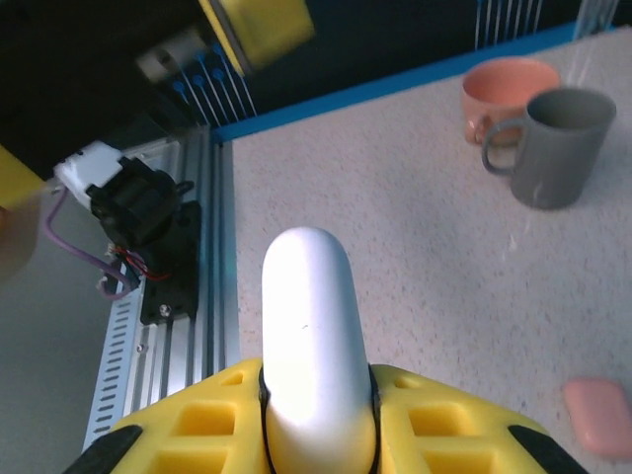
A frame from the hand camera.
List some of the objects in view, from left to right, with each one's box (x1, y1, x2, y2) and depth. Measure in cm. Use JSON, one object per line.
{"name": "pink mug", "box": [461, 56, 561, 145], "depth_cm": 54.4}
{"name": "gray mug", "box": [482, 88, 616, 209], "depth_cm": 42.3}
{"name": "pink soap bar", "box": [563, 378, 632, 460], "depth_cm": 29.8}

